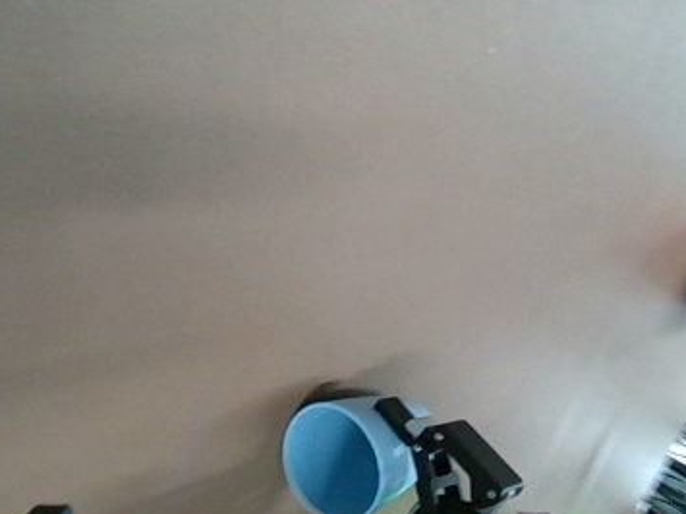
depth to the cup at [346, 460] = 20 in.
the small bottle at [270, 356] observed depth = Not in frame.
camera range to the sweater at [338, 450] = No sweater visible.
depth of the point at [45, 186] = 12 in.
